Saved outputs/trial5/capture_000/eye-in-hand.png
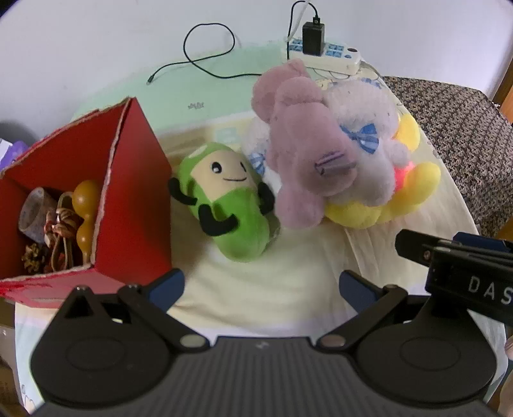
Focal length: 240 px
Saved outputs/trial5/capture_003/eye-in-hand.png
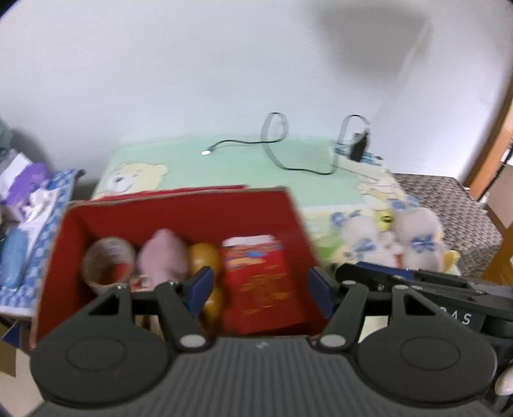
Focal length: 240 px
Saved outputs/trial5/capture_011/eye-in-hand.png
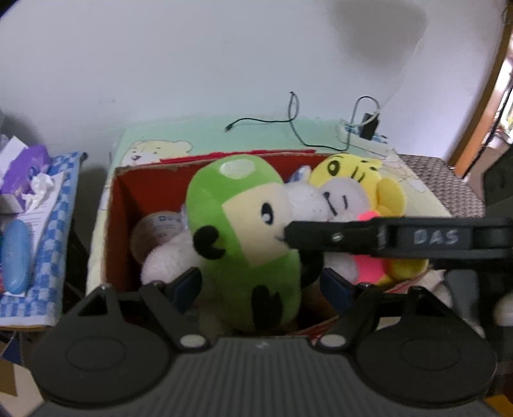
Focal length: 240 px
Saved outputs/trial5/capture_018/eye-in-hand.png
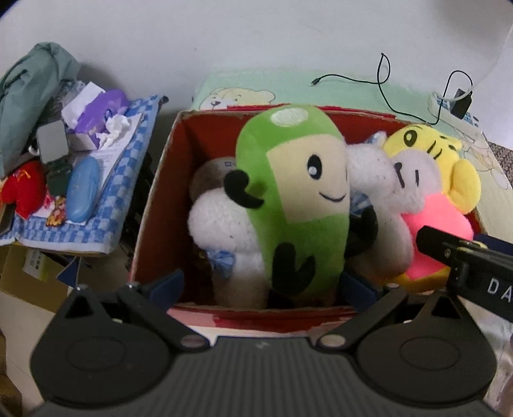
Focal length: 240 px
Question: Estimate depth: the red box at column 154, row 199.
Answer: roughly 17.3 centimetres

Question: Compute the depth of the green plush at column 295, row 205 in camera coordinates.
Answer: roughly 13.2 centimetres

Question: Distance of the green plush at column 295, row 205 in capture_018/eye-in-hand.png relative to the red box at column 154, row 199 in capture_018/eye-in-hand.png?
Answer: roughly 11.1 centimetres

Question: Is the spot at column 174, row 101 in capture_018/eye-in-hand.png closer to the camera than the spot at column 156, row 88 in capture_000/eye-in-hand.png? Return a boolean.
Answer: false

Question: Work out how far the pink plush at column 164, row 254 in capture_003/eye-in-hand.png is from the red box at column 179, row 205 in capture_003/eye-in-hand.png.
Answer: roughly 6.4 centimetres

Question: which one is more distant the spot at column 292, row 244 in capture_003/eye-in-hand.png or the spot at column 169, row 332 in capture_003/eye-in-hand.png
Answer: the spot at column 292, row 244 in capture_003/eye-in-hand.png

